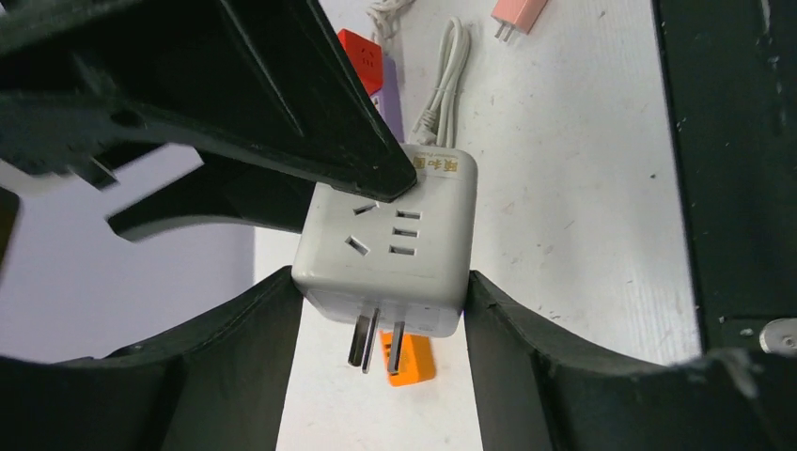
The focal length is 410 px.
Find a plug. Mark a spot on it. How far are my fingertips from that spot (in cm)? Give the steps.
Where the fingertips would meet: pixel (382, 276), depth ≈ 14.9 cm
Plug: pixel (385, 248), depth ≈ 12.5 cm
Forward = object depth - fingertip depth = 12.5 - 14.9 = -2.4 cm
Right of the fingertips ≈ 0.2 cm
Down from the fingertips ≈ -1.1 cm
Total distance = √(forward² + right² + down²) = √((-2.4)² + 0.2² + (-1.1)²) = 2.6 cm
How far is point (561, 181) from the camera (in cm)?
38.2
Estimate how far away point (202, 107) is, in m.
0.114
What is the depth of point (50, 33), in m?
0.094
